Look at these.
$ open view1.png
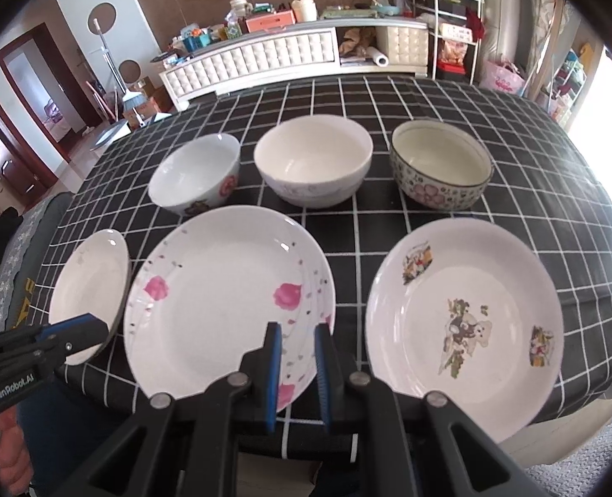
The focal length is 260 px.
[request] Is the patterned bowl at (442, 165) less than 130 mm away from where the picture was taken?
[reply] No
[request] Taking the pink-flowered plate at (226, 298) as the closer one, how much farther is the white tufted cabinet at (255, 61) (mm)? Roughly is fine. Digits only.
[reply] 1055
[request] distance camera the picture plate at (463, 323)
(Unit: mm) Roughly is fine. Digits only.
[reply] 170
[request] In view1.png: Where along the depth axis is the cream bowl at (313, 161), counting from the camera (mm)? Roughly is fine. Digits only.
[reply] 268
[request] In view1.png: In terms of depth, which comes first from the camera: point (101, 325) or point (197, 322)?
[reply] point (101, 325)
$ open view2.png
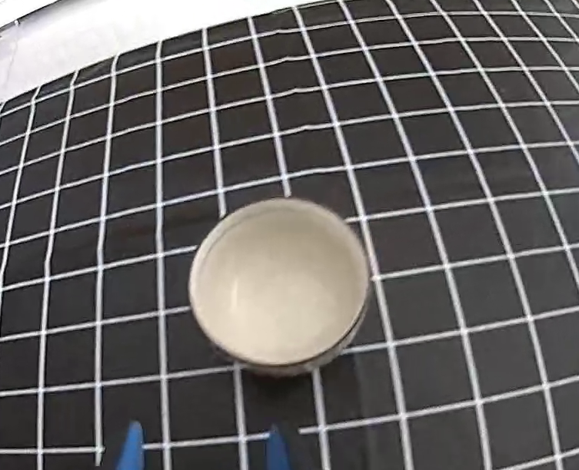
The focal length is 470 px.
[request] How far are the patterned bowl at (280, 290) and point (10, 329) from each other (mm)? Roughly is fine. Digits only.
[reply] 239
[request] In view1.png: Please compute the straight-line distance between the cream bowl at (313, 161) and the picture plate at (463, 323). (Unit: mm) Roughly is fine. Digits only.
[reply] 218
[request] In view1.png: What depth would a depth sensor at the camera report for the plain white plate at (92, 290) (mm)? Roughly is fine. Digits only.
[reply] 247
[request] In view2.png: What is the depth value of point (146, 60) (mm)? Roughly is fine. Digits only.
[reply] 474
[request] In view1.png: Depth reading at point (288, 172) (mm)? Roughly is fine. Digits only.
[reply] 265
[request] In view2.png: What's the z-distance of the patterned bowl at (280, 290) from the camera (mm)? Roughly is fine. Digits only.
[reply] 272
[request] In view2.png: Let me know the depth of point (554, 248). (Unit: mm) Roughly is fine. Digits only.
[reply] 319
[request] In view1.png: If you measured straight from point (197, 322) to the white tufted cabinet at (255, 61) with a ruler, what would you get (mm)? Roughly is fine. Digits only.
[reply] 1660
